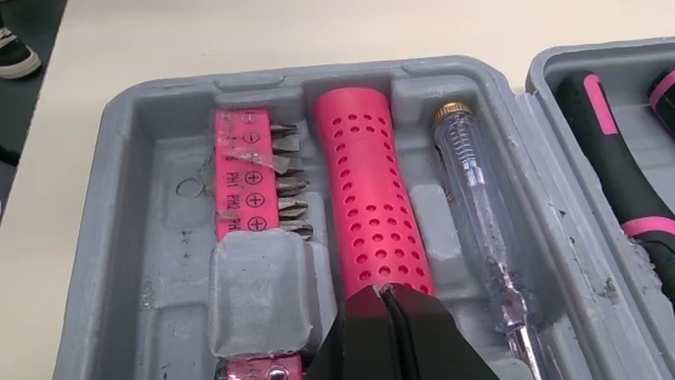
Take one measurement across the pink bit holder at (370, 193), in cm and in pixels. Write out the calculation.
Actual size ≈ 1.9 cm
Edge pixels: (333, 200), (404, 188)
Apparent size = sqrt((404 - 333)^2 + (200 - 188)^2) = 72 px
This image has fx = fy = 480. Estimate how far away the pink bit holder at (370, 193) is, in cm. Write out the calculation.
Depth = focal length * actual size / apparent size = 480 * 1.9 / 72 = 12.7 cm
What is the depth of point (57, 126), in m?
0.164
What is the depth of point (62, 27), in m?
0.194
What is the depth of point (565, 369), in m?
0.101
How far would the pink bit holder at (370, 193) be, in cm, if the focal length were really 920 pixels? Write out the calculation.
Depth = focal length * actual size / apparent size = 920 * 1.9 / 72 = 24.3 cm
